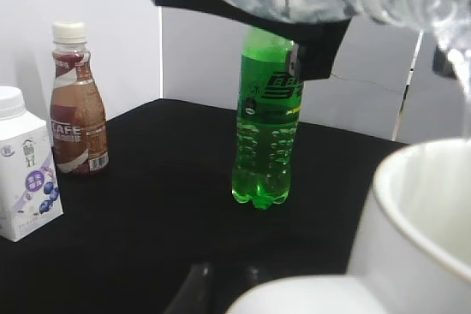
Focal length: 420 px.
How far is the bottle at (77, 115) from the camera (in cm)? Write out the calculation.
Physical size ≈ 15.9 cm
Opposite edges: (68, 21), (83, 173)
Size in the image = √((83 − 68)² + (173 − 21)²) = 153 px
Distance from the camera = focal length × physical size ÷ size in the image = 420 × 15.9 ÷ 153 = 43.6 cm
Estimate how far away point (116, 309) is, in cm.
30.3
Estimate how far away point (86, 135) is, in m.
0.459
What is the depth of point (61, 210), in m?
0.406
